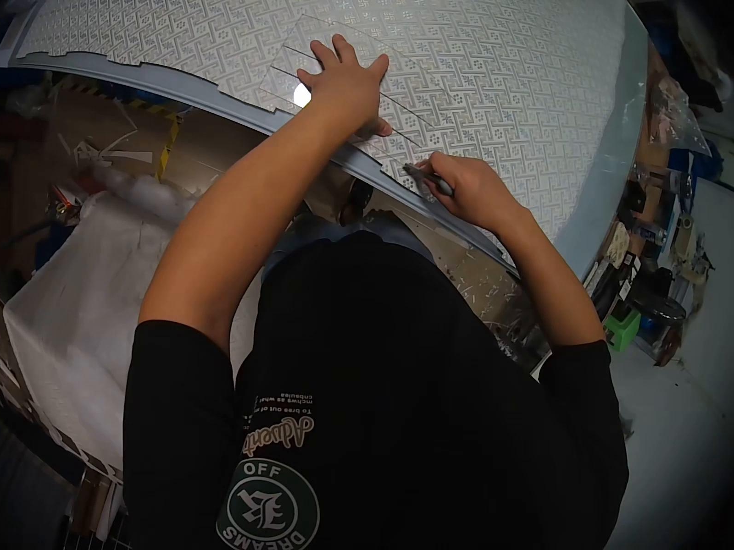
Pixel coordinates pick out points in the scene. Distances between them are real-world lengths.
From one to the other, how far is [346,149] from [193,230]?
0.28m

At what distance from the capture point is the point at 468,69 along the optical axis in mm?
353

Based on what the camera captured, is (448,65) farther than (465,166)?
Yes

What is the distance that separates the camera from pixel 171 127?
103.2 centimetres

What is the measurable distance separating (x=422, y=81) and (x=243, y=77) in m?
0.27

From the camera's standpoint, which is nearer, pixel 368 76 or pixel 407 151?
pixel 368 76

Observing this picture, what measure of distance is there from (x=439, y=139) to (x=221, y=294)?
1.238ft

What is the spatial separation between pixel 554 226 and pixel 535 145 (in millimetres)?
172

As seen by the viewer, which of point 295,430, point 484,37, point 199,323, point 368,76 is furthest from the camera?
point 484,37

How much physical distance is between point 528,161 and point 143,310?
59.4cm

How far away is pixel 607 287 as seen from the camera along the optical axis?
0.60 m

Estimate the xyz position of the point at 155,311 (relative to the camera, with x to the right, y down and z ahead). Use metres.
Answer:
(-0.155, 0.028, 0.164)

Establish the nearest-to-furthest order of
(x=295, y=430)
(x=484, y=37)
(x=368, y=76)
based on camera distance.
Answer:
1. (x=295, y=430)
2. (x=368, y=76)
3. (x=484, y=37)

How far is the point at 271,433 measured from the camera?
153 mm

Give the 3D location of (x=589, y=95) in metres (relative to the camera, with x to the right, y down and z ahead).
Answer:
(0.520, -0.400, 0.387)

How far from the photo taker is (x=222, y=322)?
0.20 metres

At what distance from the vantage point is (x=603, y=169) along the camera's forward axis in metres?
0.57

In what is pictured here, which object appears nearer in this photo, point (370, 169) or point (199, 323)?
point (199, 323)

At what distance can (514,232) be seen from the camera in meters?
0.32

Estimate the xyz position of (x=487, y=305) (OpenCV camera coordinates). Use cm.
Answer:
(77.9, 20.0, 170.4)

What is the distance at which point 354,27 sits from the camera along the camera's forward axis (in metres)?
0.30

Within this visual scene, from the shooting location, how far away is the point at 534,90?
37.7cm

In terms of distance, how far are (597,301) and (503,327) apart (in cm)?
125.0
